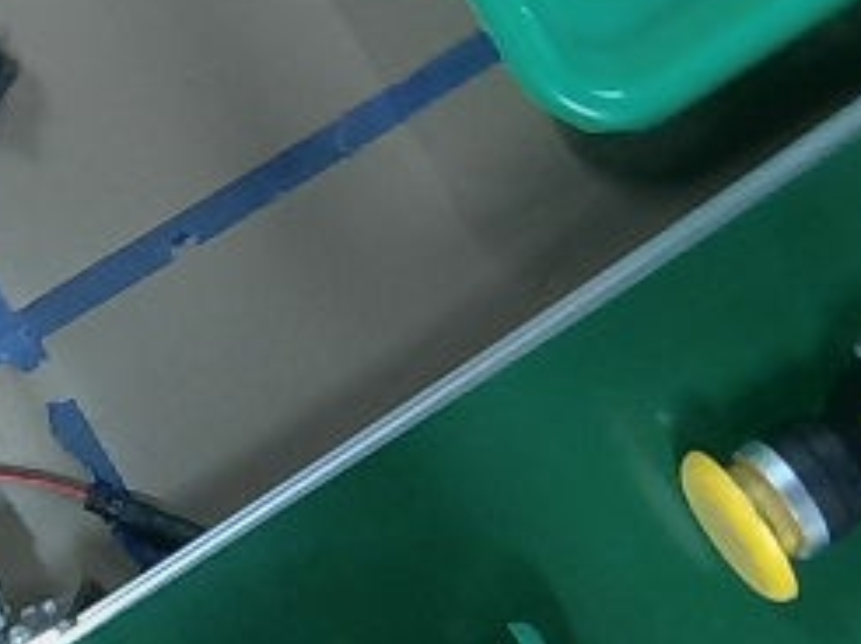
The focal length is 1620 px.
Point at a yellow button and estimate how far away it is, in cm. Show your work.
Pixel: (726, 519)
Endpoints: (686, 460), (787, 599)
Apparent size = √((787 − 686)² + (599 − 460)²) = 172 px
True size ≈ 3.9 cm
Depth = focal length × true size ÷ apparent size = 1620 × 3.9 ÷ 172 = 36.7 cm
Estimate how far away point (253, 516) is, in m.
0.374
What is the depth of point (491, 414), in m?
0.375
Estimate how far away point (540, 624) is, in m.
0.381
